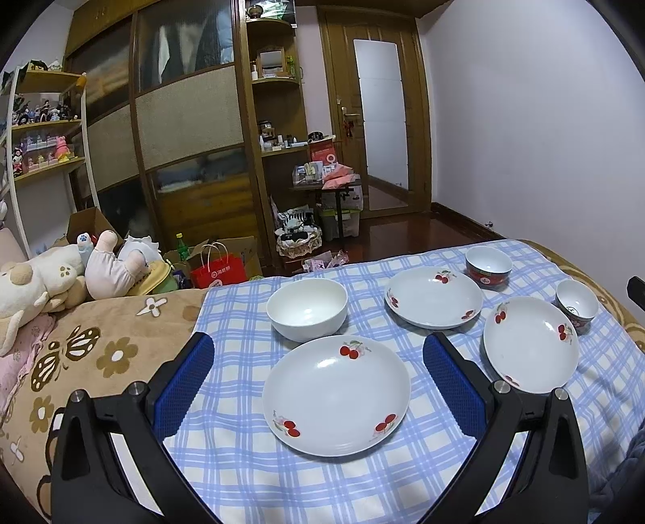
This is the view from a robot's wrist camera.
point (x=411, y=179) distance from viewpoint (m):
2.09
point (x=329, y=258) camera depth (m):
1.36
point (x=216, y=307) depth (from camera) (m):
0.49
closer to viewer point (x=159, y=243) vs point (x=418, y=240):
point (x=159, y=243)
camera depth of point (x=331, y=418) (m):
0.27
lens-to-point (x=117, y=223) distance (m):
1.33
